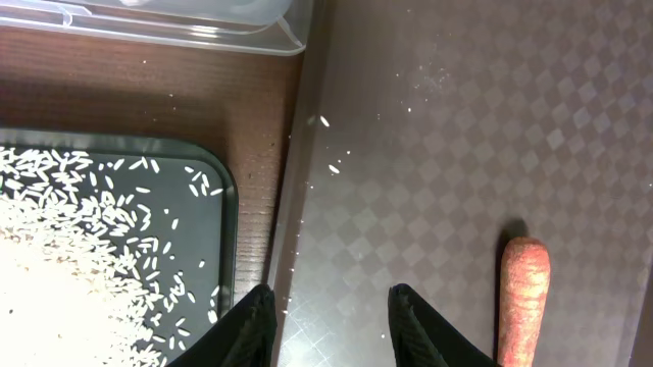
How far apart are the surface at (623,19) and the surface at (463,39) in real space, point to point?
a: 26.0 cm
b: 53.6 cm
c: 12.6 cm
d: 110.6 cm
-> c
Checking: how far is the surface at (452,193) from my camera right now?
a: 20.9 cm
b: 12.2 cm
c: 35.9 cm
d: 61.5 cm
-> a
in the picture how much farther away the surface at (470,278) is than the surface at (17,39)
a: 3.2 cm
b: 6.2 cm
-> b
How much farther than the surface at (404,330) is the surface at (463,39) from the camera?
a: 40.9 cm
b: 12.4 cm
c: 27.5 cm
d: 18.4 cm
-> b
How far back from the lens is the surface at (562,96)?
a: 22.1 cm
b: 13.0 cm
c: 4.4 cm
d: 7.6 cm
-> a
